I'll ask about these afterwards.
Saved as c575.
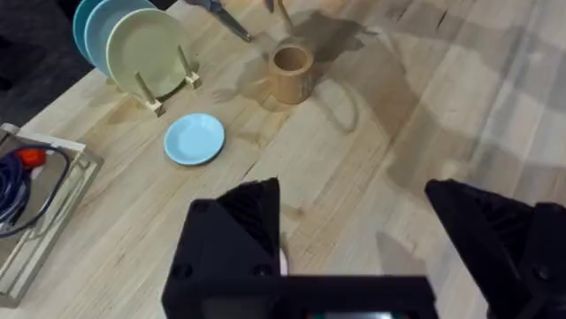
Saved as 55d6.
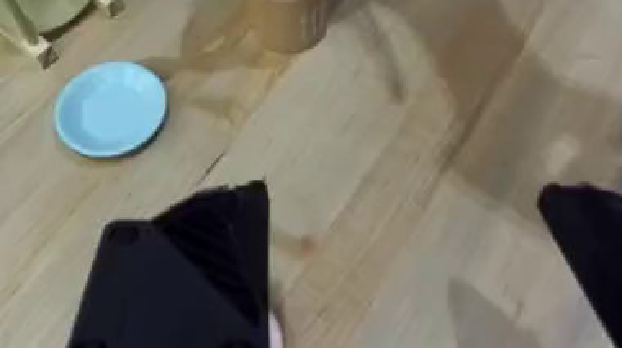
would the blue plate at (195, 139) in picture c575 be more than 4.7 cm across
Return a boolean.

True

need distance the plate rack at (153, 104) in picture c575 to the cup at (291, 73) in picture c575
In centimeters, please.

19.6 cm.

